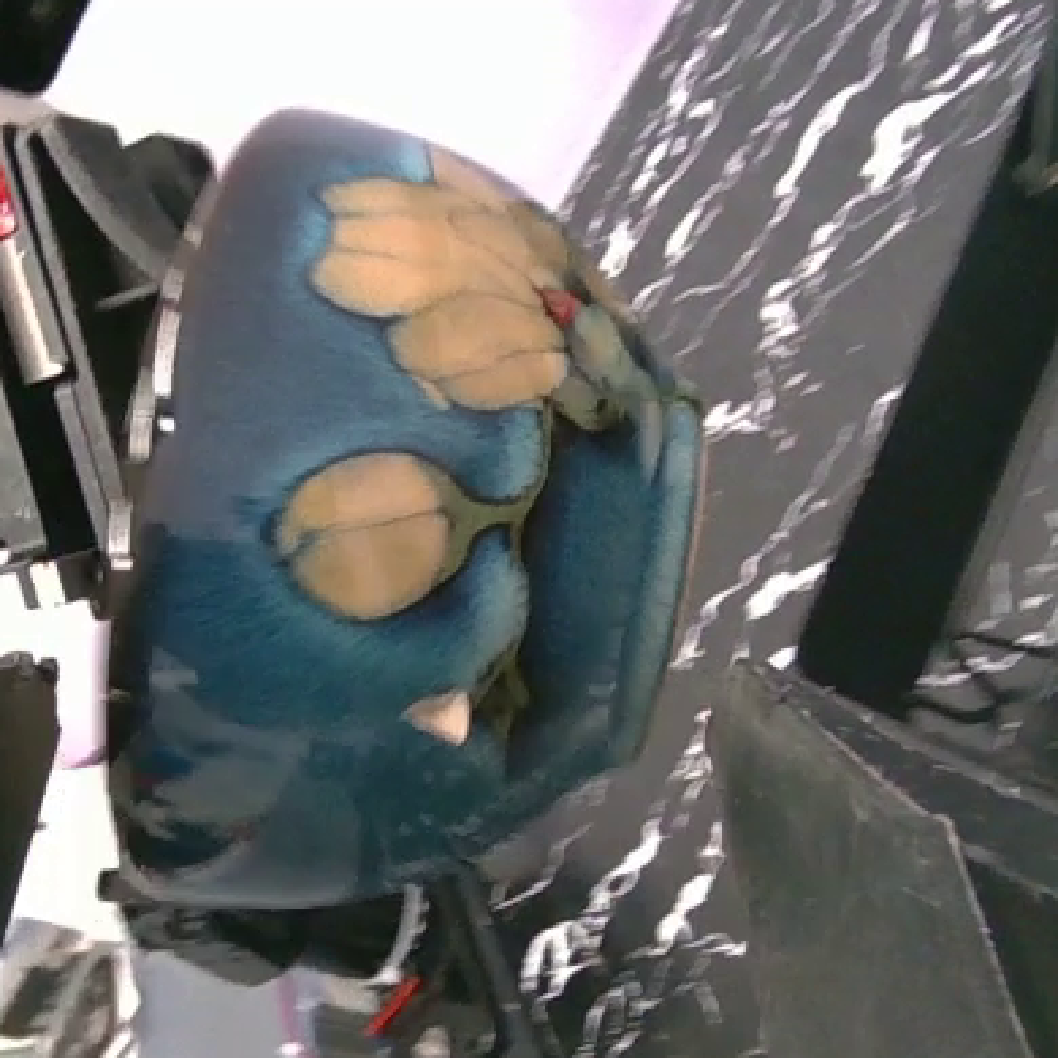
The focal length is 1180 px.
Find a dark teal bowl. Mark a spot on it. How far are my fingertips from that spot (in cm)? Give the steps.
Where the fingertips would meet: pixel (373, 680), depth ≈ 14.9 cm
Dark teal bowl: pixel (397, 611), depth ≈ 13.7 cm
Forward = object depth - fingertip depth = 13.7 - 14.9 = -1.2 cm
Right of the fingertips ≈ 0.3 cm
Down from the fingertips ≈ -0.9 cm
Distance = sqrt(forward^2 + right^2 + down^2) = sqrt((-1.2)^2 + 0.3^2 + (-0.9)^2) = 1.5 cm
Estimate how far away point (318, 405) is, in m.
0.135
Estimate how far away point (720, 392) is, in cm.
50.9
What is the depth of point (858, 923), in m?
0.098
